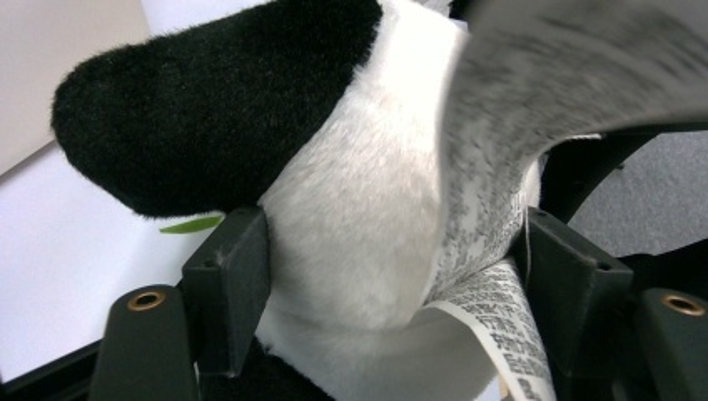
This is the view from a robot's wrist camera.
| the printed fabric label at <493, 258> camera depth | 9 cm |
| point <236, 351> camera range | 7 cm |
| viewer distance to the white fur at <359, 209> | 9 cm |
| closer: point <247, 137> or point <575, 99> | point <575, 99> |
